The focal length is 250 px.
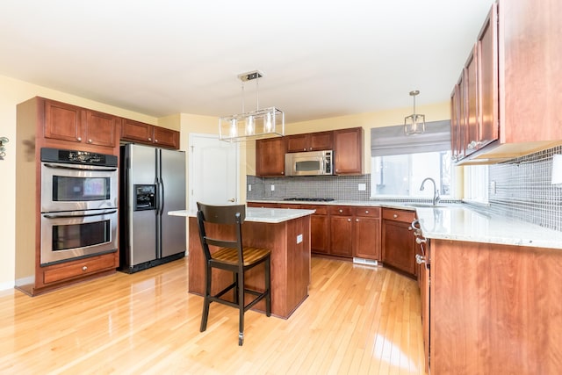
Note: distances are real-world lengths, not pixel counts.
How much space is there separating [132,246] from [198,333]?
188 cm

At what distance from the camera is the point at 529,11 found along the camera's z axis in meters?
1.18

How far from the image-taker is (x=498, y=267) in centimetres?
127

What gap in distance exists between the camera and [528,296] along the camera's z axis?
1.23 meters

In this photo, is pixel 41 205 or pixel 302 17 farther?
pixel 41 205

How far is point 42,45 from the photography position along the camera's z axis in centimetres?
216

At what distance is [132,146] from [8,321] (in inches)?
80.2

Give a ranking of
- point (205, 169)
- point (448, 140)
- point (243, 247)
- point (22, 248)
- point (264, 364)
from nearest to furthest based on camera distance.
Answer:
point (264, 364) → point (243, 247) → point (22, 248) → point (448, 140) → point (205, 169)

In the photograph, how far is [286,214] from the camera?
2176 millimetres

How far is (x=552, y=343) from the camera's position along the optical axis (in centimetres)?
119

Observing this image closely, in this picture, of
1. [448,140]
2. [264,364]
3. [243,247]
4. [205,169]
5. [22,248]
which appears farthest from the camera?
[205,169]

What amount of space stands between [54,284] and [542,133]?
4124 mm

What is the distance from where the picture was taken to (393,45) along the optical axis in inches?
86.4

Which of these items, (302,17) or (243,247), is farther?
(243,247)

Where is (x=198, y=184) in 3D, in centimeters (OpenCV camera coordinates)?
(-137, -4, 419)

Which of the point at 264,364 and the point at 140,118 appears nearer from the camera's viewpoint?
the point at 264,364

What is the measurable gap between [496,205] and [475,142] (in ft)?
3.83

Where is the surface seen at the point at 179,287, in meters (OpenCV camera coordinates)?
(-1.11, 1.10, 2.79)

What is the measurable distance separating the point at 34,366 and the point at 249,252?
4.84ft

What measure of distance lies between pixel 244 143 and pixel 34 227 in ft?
10.3

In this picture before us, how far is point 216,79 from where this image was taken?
287 cm

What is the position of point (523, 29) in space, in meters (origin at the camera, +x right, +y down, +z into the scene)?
(1.14, -0.74, 1.20)

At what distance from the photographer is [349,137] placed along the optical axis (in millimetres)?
4016
